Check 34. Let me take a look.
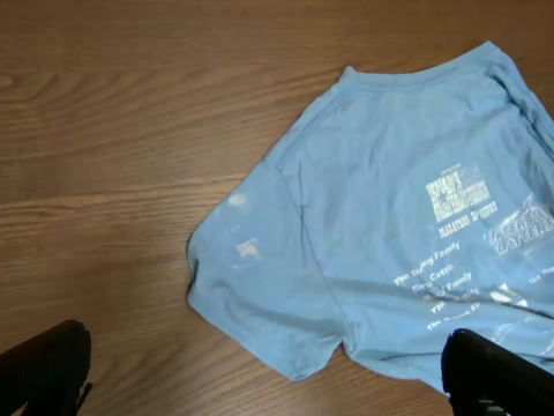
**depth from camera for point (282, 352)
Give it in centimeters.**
40.0 centimeters

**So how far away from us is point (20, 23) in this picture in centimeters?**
36.0 centimeters

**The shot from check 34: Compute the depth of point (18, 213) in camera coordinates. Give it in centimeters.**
34.5 centimeters

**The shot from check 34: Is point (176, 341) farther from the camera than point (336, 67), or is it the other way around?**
point (336, 67)

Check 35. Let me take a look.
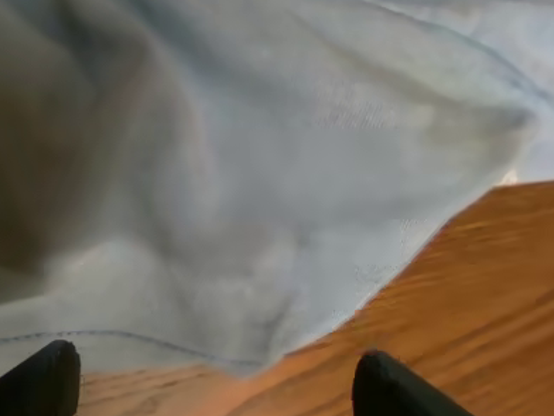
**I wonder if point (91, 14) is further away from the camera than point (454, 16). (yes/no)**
no

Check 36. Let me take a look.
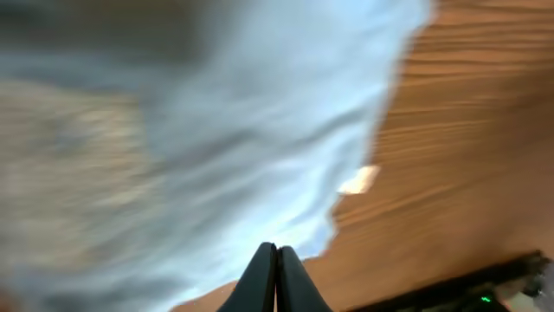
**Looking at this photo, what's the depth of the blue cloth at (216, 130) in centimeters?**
17.8 centimeters

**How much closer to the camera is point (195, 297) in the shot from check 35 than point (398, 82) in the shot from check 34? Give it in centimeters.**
33.4 centimeters

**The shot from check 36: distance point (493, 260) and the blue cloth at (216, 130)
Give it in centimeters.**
46.7 centimeters

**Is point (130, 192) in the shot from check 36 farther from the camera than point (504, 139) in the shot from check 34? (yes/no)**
no

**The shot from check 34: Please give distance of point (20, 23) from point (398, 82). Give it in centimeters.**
41.9 centimeters

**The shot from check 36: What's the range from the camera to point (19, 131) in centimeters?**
14.8 centimeters

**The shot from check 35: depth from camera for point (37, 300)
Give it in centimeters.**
11.6 centimeters

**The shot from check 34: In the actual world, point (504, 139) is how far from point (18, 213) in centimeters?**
58.0 centimeters

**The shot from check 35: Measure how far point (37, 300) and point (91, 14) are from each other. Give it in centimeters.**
7.4 centimeters

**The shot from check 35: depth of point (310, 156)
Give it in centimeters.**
13.8 centimeters

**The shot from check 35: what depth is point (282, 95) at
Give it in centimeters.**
12.8 centimeters

